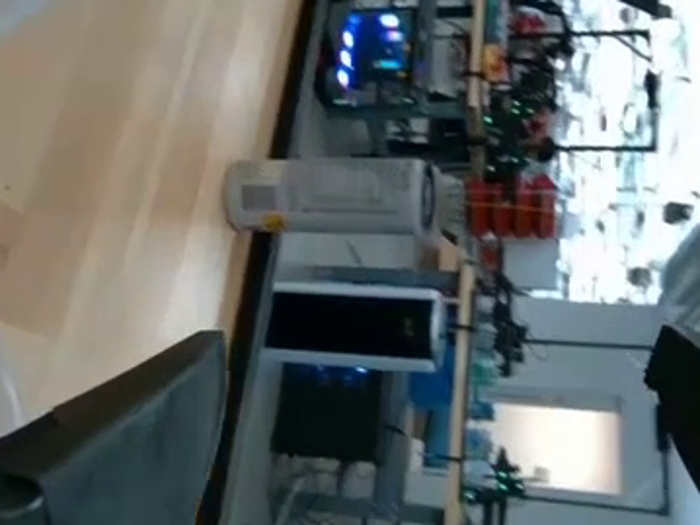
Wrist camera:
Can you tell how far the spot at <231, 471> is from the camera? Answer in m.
About 0.498 m
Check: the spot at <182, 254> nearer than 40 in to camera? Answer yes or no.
Yes
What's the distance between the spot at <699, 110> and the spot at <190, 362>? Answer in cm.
About 507.6 cm
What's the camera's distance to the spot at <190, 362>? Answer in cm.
About 9.1 cm
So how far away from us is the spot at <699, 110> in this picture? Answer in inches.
About 172.1 in
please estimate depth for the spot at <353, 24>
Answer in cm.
About 352.2 cm
